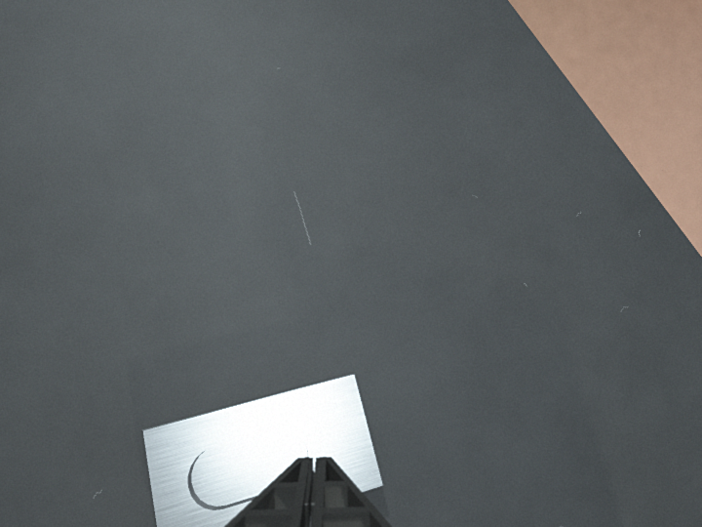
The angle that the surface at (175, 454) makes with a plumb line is 90 deg.
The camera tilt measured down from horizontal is 72 deg.
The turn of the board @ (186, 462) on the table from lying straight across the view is 15 deg.
